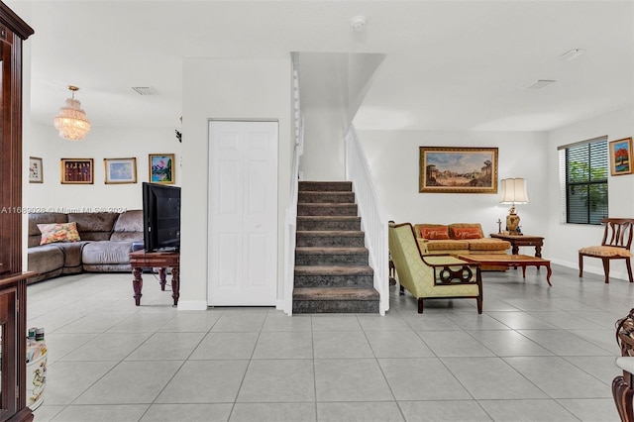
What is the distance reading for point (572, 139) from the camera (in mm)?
6473

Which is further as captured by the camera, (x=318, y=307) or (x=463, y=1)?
(x=318, y=307)

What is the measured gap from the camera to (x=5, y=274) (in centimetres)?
143

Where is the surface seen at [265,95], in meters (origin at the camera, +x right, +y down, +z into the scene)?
(-0.58, -1.32, 3.71)

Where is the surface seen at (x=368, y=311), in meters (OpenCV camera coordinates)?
(0.55, 1.09, 3.52)

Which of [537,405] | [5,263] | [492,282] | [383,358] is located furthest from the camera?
[492,282]

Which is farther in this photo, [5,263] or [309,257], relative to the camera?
[309,257]

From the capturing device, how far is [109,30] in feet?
10.3

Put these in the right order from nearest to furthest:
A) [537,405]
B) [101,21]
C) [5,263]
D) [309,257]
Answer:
[5,263], [537,405], [101,21], [309,257]

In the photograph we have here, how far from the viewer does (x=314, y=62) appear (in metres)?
5.95

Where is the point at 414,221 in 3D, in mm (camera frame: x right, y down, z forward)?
(2106, 225, 7012)

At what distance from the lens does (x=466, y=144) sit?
704 cm

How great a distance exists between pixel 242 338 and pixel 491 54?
3.97 m

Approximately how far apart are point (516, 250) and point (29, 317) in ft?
23.8

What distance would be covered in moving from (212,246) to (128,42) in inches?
90.4

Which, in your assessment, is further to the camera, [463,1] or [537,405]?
[463,1]

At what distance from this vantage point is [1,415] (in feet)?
4.56

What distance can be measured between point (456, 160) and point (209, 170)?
539cm

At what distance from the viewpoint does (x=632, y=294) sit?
434 cm

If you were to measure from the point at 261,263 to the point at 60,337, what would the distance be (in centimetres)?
190

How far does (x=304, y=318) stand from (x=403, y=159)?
4.74 m

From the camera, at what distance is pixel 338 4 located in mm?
2725

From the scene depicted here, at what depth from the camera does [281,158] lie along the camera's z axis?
12.2 feet
